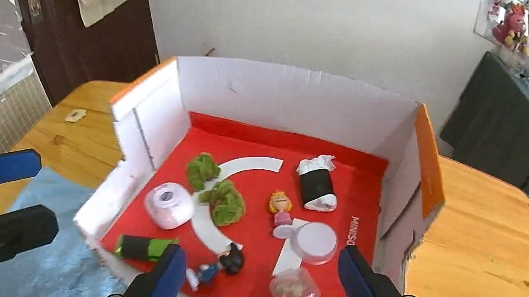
Prompt: If a wiper moved leftward across the whole photo, which would it pass later, the green plush at (202, 169) or the black-and-white roll at (317, 192)?
Response: the green plush

Prompt: Mirror the photo across its vertical centre line. From the black-and-white roll at (317, 192), which way is the green plush at (202, 169) now, left or right?
Response: right

